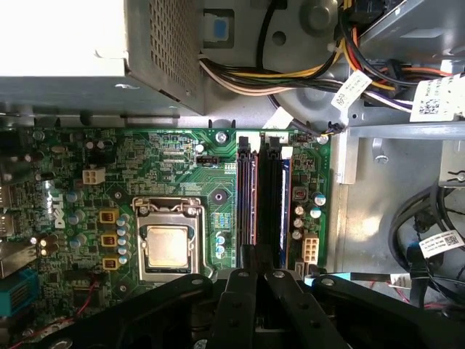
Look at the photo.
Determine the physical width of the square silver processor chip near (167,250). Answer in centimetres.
Probably around 3.0 cm.
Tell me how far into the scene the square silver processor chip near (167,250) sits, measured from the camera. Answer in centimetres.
21.4 cm.
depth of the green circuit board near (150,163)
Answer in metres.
Approximately 0.209 m.
